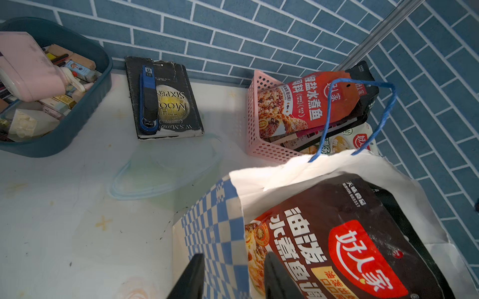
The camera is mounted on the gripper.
If a laser dot intended for the black book located at column 168, row 104 fell on the red-and-brown packet located at column 293, row 104, would the dot be off to the left or right of where it should be?
=> right
If the aim is to nudge the red-and-brown packet located at column 293, row 104 so it ends up further from the black book located at column 168, row 104, should the gripper contact the red-and-brown packet located at column 293, row 104 on its right or left side from the camera's perspective?
=> left
